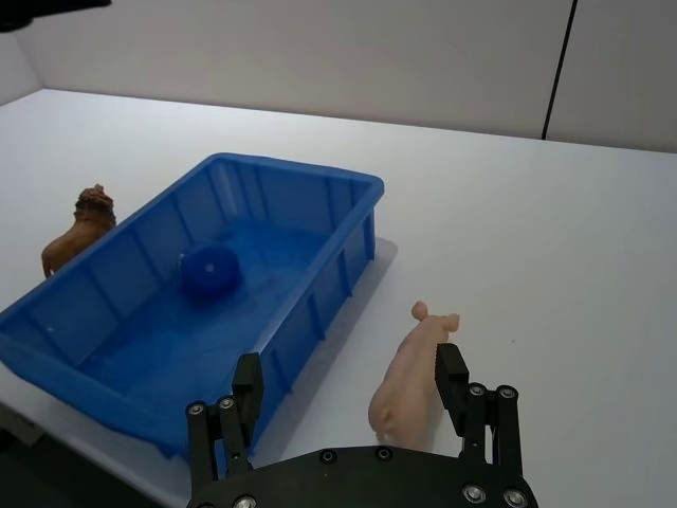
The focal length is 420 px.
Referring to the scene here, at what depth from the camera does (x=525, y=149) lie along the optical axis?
48.7 centimetres

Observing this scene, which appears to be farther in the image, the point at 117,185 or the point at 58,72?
the point at 58,72

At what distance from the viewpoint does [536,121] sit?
1.648 feet

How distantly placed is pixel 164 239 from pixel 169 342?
0.297 ft

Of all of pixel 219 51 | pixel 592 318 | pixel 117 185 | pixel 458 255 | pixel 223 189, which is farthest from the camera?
pixel 219 51

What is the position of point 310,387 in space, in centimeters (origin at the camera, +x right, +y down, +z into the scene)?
(-1.8, 9.1, 28.4)

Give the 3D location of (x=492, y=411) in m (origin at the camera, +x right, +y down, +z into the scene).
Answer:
(0.055, 0.056, 0.147)

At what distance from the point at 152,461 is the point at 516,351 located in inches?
9.84

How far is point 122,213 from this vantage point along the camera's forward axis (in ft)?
1.60

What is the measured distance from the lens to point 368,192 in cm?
32.5

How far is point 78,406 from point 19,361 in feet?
0.20

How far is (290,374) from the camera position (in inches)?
10.96

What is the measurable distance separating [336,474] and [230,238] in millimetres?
328

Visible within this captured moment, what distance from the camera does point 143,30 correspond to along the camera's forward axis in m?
0.67

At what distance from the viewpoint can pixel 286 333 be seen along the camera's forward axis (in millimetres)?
256

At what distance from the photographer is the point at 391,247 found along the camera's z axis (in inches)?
15.19

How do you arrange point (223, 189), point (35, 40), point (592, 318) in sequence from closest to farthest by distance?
1. point (592, 318)
2. point (223, 189)
3. point (35, 40)

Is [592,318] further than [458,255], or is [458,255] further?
[458,255]

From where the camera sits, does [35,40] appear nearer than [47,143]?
No

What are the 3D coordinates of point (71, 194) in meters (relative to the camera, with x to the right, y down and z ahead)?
(-0.341, -0.078, 0.531)

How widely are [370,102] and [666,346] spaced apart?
44.6cm

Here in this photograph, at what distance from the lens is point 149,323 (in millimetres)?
338

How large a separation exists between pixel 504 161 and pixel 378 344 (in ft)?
0.95
